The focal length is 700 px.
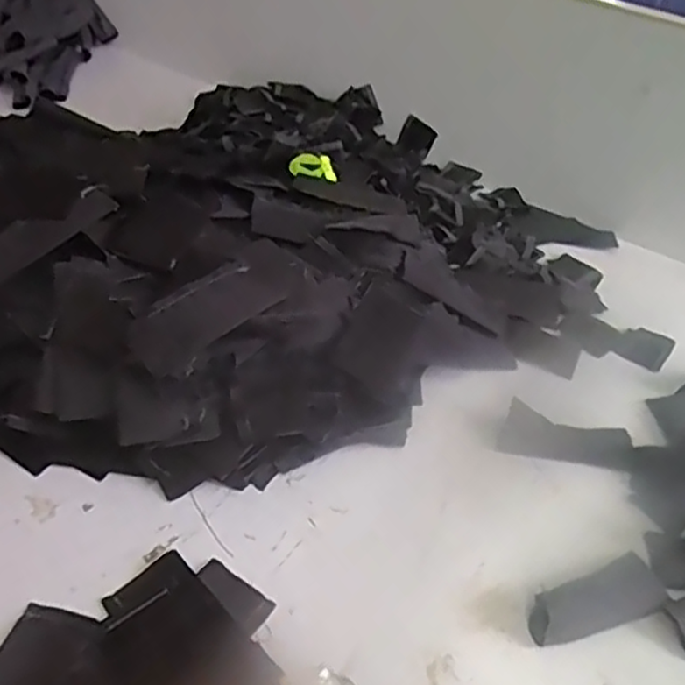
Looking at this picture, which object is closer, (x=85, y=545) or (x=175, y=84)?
(x=85, y=545)

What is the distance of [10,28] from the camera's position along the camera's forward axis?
42.08 inches

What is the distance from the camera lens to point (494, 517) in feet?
1.695

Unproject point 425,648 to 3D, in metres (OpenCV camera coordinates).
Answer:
(0.052, 0.192, 0.438)

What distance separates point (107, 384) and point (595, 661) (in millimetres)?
370

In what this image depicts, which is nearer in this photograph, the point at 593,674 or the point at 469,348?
the point at 593,674

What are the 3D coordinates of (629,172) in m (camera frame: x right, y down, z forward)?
(0.350, -0.208, 0.852)

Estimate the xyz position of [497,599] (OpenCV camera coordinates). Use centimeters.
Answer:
(10.4, 17.2, 46.8)

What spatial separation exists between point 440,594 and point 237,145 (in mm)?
541

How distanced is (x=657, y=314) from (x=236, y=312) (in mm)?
468

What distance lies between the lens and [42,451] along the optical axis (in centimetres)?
50.8

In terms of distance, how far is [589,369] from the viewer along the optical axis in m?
0.650

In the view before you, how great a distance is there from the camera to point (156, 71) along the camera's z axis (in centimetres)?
120.3

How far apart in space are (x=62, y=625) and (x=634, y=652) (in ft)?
1.180

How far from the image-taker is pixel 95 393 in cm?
49.1

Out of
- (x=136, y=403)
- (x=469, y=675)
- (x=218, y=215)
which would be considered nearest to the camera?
(x=469, y=675)

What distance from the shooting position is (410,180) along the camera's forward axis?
82.8 cm

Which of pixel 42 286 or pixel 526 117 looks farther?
pixel 526 117

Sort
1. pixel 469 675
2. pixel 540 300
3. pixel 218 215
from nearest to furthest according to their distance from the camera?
pixel 469 675 → pixel 218 215 → pixel 540 300

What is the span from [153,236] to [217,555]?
24.8cm

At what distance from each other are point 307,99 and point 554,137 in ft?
1.035

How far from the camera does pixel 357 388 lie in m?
0.557

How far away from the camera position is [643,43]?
781 mm
